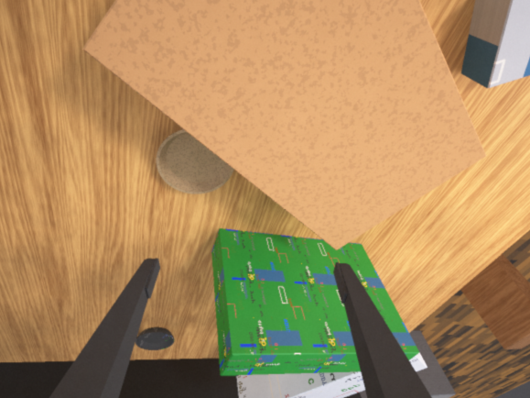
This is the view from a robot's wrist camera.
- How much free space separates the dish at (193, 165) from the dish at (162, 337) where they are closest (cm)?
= 23.9
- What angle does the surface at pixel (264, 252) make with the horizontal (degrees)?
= 90
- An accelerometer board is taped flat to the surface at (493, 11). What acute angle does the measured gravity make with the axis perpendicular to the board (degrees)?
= 90
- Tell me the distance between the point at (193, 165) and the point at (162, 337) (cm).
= 29.2
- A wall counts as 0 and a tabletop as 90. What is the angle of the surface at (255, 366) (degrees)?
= 90
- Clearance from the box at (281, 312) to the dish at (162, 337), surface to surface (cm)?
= 16.1
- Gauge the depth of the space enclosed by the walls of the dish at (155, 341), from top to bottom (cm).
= 0.8
